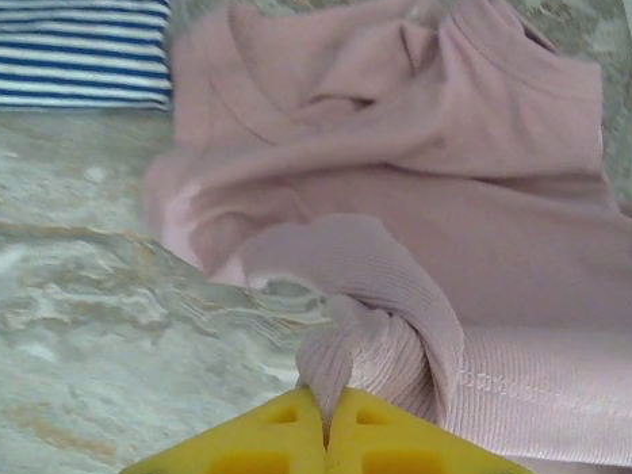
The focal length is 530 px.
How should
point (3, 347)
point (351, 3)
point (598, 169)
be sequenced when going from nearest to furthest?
1. point (3, 347)
2. point (598, 169)
3. point (351, 3)

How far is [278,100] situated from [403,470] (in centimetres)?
30.9

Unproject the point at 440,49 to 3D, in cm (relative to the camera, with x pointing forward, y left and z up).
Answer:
(34.7, -8.2, 12.4)

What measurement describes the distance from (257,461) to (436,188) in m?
0.294

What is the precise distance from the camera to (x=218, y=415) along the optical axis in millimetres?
338

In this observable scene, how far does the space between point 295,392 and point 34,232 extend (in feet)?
0.993

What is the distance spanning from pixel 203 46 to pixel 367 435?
0.318 m

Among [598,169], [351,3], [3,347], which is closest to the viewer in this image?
[3,347]

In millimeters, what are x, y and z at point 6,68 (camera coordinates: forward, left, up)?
(314, 186, 101)

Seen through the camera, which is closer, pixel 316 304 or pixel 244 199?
pixel 244 199

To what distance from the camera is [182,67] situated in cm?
33.9

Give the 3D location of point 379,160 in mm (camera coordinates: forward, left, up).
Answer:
(340, -41, 49)

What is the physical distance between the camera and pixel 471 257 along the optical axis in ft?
1.077

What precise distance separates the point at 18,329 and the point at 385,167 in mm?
252

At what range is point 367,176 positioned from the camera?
346mm

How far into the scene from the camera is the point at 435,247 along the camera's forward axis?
33.0cm

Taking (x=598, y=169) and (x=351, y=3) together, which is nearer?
(x=598, y=169)

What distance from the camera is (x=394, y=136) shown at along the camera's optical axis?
33.3cm

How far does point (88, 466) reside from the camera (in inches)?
12.73

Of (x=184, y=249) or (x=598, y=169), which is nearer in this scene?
(x=184, y=249)

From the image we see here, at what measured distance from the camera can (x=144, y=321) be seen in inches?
13.31

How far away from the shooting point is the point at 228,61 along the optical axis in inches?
13.60

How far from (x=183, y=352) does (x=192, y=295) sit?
0.119 feet
